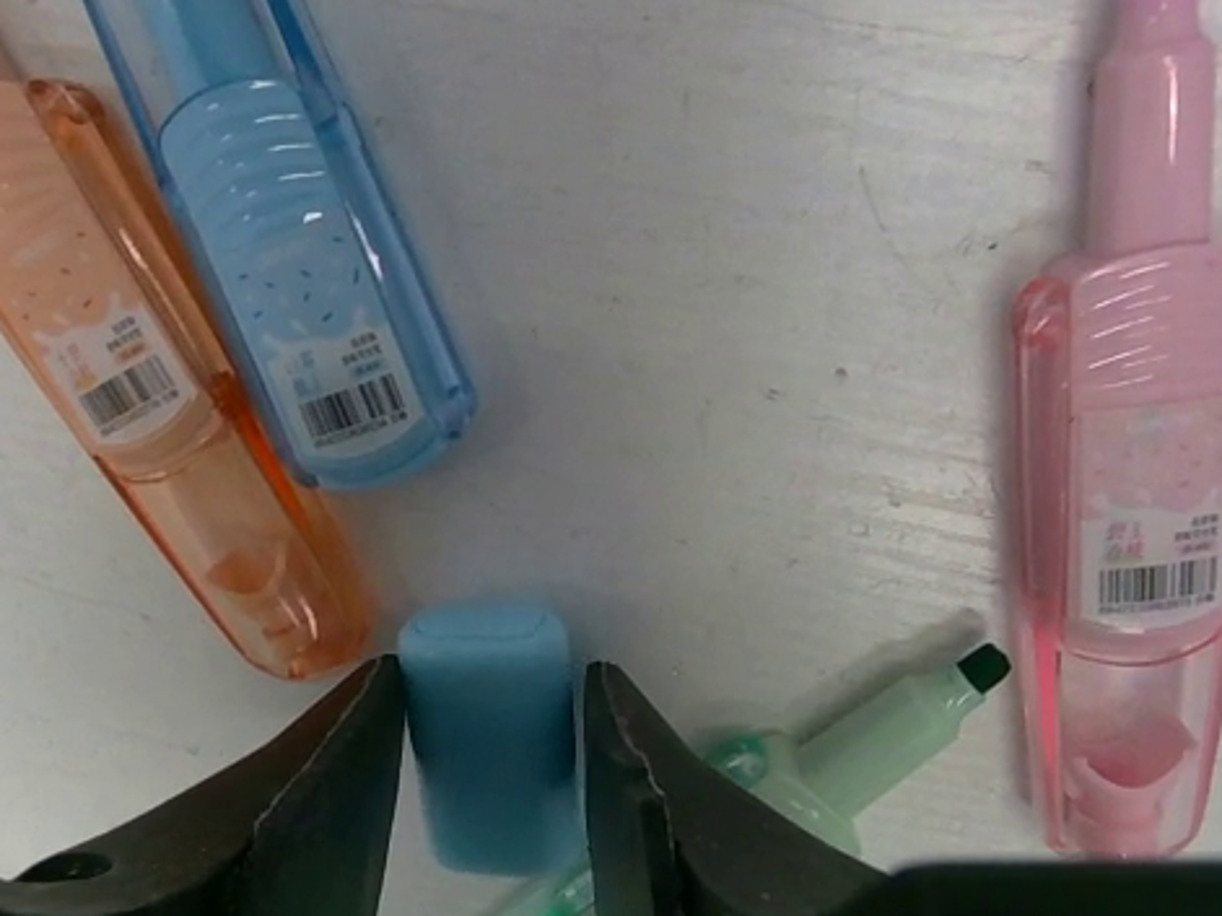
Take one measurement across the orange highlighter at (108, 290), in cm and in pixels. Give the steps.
Physical size: about 2.5 cm
Edges: (17, 349), (179, 246)
Size in the image = sqrt((179 - 17)^2 + (349 - 246)^2) = 192 px
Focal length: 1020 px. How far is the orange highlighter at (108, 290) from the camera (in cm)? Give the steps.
Distance from the camera = focal length * physical size / size in the image = 1020 * 2.5 / 192 = 13.3 cm
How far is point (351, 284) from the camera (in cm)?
12.0
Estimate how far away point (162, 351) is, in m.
0.127
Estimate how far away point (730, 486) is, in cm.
13.7
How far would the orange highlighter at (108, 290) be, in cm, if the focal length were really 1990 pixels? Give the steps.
Distance from the camera = focal length * physical size / size in the image = 1990 * 2.5 / 192 = 25.9 cm
